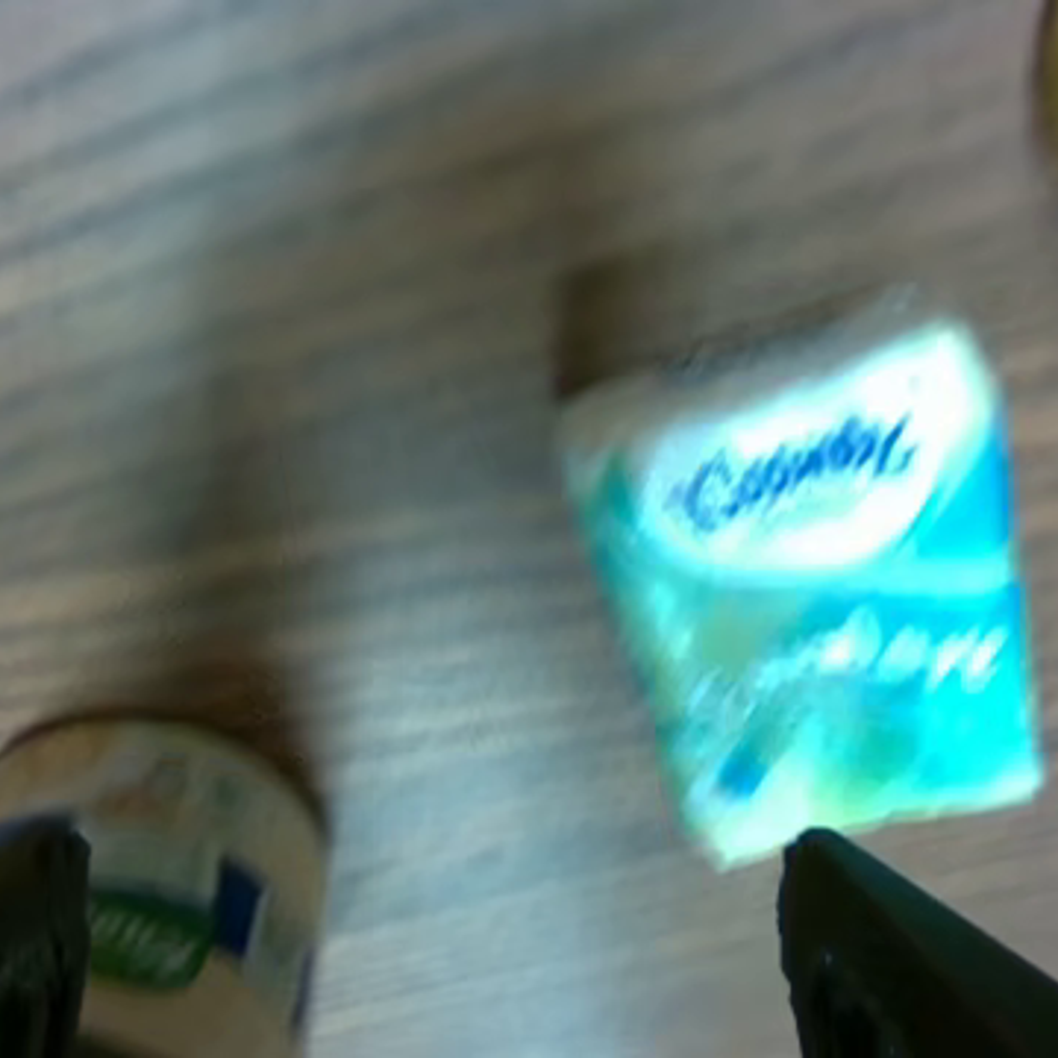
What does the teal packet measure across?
5.1 centimetres.
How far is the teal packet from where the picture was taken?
11.6 centimetres.
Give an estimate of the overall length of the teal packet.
7.3 centimetres.
